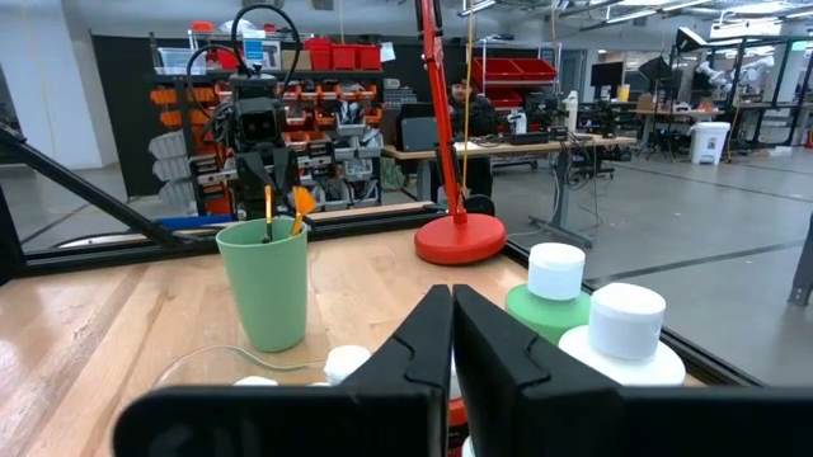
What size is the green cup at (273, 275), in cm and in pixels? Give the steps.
Real size: about 13.6 cm
Edge pixels: (257, 219), (293, 344)
Size in the image = sqrt((293 - 257)^2 + (344 - 219)^2) = 130 px
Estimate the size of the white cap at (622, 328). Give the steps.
Real size: about 3.0 cm
Edge pixels: (617, 357), (632, 285)
Size in the image = sqrt((632 - 617)^2 + (357 - 285)^2) = 74 px
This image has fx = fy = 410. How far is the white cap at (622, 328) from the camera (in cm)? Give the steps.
Distance = focal length * real size / size in the image = 410 * 3.0 / 74 = 16.6 cm
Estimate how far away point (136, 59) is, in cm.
330.5
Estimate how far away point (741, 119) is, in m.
4.890
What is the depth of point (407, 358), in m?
0.066
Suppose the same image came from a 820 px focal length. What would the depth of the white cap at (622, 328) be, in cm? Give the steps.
Distance = focal length * real size / size in the image = 820 * 3.0 / 74 = 33.2 cm
